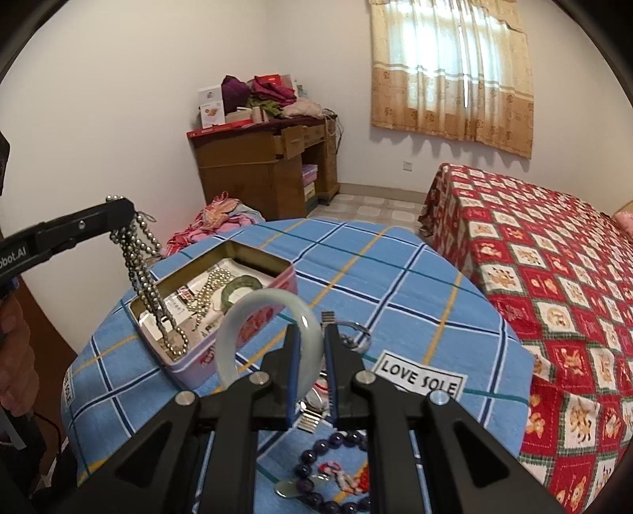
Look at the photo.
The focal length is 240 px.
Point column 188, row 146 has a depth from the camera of 120 centimeters.
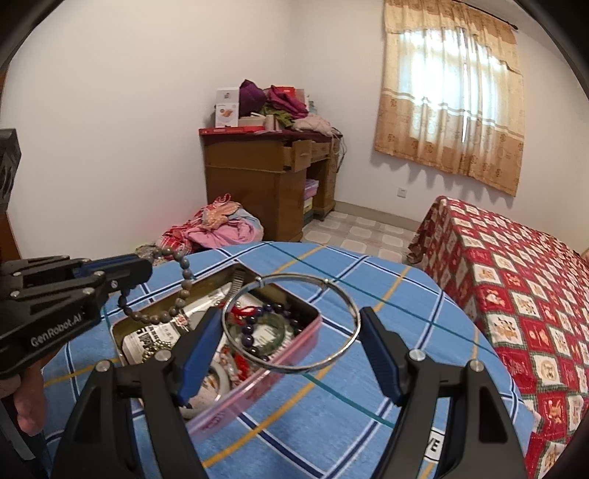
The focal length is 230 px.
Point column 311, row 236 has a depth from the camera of 179 centimeters.
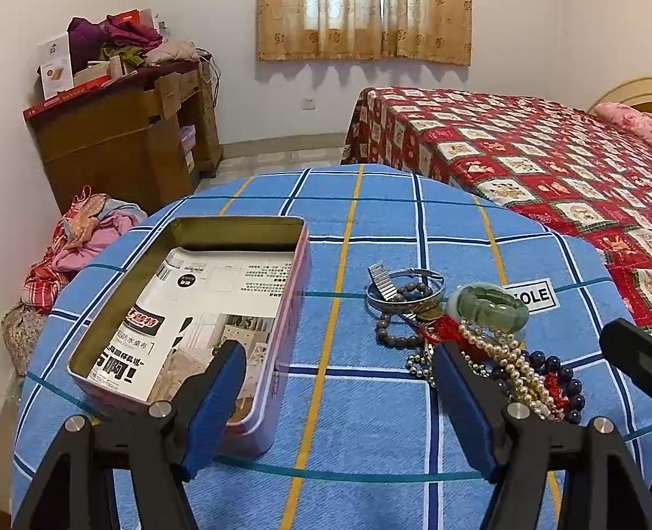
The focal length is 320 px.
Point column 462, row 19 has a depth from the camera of 160 centimeters.
